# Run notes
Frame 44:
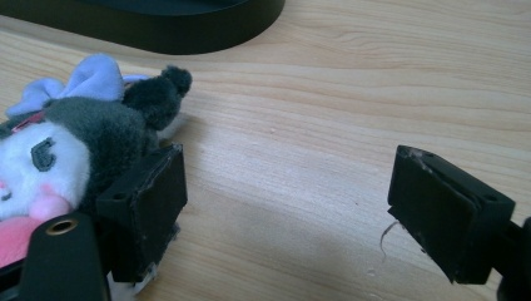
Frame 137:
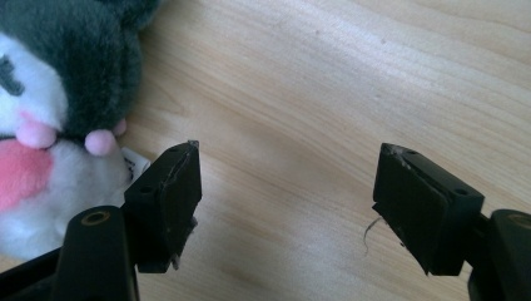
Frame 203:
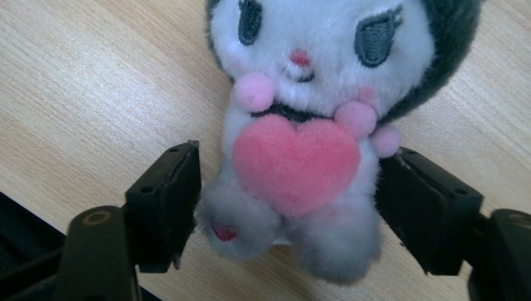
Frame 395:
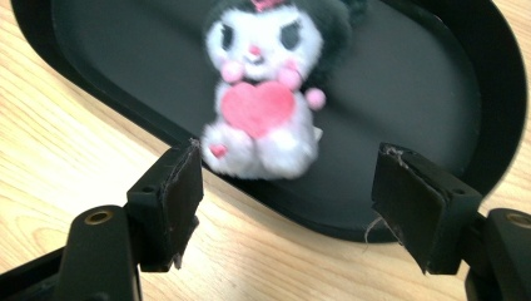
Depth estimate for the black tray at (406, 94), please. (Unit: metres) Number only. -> 0.17
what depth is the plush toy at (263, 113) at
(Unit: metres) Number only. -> 0.12
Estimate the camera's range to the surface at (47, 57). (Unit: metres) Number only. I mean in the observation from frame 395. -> 0.17
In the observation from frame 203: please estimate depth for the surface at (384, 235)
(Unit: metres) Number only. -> 0.12
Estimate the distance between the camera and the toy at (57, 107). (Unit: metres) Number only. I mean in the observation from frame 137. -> 0.09
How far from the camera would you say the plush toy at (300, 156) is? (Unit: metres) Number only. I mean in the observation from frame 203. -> 0.06
